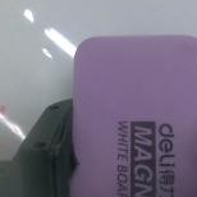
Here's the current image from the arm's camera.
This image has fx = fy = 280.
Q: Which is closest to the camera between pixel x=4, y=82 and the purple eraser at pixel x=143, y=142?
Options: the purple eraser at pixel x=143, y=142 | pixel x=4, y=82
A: the purple eraser at pixel x=143, y=142
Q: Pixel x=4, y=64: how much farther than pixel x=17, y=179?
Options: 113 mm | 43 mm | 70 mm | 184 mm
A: 70 mm
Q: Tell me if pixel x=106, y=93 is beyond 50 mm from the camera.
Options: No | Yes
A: Yes
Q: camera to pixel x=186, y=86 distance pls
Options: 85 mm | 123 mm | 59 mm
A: 85 mm
